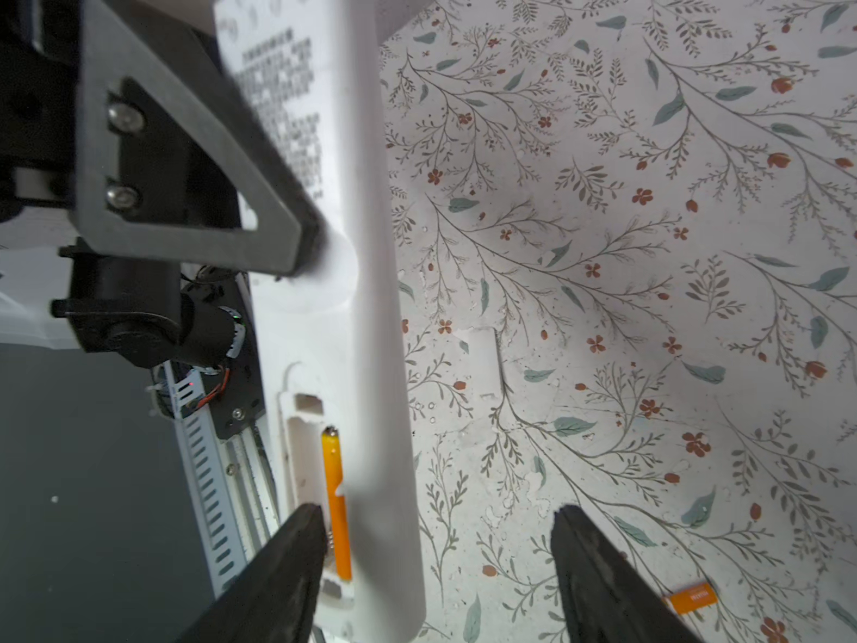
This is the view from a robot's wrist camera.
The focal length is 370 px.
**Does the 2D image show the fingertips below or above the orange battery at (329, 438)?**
below

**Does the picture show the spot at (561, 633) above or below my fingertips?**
below

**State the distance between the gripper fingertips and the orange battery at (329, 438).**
0.036m

